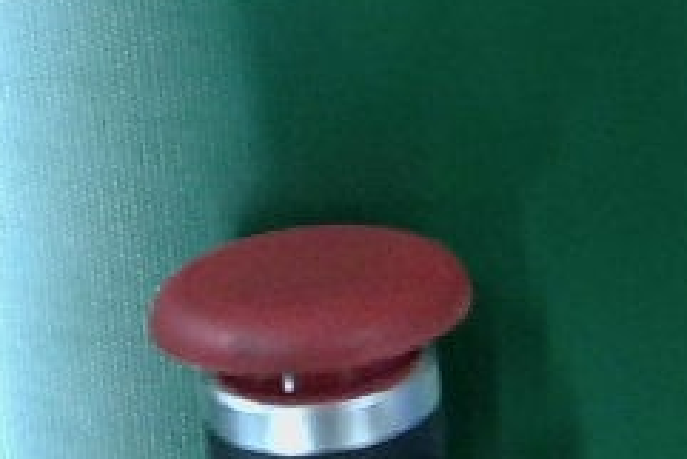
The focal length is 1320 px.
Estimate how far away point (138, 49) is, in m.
0.18
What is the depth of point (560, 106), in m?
0.17
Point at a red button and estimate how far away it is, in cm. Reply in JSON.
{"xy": [334, 306], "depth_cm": 15.8}
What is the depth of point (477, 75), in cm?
17.4
